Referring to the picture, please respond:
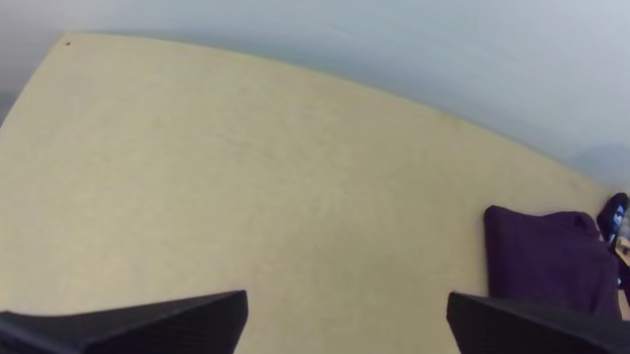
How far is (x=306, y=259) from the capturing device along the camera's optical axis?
0.311 metres

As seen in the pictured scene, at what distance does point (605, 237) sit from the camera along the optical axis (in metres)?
0.464

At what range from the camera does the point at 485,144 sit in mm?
474

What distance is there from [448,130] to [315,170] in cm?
22.0

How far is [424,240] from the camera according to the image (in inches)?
14.06

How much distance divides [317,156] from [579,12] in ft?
1.366

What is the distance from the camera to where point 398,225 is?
35.7cm

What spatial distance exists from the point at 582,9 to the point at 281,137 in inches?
17.51

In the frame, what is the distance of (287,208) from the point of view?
333 mm

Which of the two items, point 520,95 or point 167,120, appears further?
point 520,95

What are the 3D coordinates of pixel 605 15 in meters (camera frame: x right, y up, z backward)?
(0.399, 0.250, -0.309)

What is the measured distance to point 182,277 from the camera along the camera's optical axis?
273mm

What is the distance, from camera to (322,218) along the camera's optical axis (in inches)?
13.30

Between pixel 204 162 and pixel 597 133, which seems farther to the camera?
pixel 597 133

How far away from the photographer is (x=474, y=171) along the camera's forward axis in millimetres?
436

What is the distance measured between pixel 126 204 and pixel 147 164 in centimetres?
4.7

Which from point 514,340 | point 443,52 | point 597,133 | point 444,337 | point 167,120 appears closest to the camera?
point 514,340

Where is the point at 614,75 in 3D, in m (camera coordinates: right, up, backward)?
(0.496, 0.194, -0.390)

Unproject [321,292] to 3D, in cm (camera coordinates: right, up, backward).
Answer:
(0.5, -10.5, -29.9)

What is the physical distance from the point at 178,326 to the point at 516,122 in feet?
2.017

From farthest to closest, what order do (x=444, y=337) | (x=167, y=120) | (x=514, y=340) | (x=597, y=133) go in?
1. (x=597, y=133)
2. (x=167, y=120)
3. (x=444, y=337)
4. (x=514, y=340)

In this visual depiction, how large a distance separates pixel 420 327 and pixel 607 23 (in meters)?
0.500

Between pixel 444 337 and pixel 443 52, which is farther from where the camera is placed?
pixel 443 52
